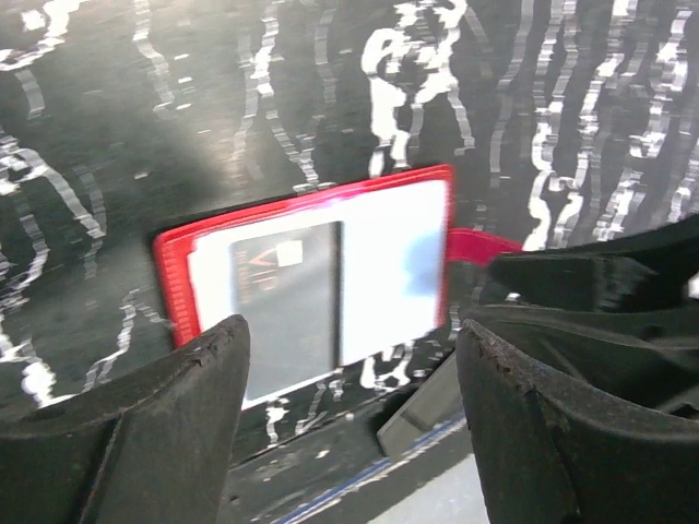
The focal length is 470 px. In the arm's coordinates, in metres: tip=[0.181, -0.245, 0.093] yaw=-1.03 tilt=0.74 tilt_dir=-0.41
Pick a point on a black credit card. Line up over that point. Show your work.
Black credit card: pixel (284, 262)
Going straight down, the gripper lands at: (256, 249)
Error right in the picture ≈ 0.012 m
Error up in the picture ≈ -0.009 m
Picture right, in the arm's axes = (cos(yaw), sin(yaw)) = (cos(-1.03), sin(-1.03)) = (0.515, -0.857)
Picture up, in the arm's axes = (-sin(yaw), cos(yaw)) = (0.857, 0.515)
Move = error right × picture right + error up × picture up = 0.012 × (0.515, -0.857) + (-0.009) × (0.857, 0.515) = (-0.002, -0.015) m
Target = tip + move = (0.181, -0.245) + (-0.002, -0.015) = (0.179, -0.260) m
Length of the move = √((-0.002)² + (-0.015)²) = 0.015 m
Already lined up (within 0.02 m)? 0.015 < 0.02, so yes
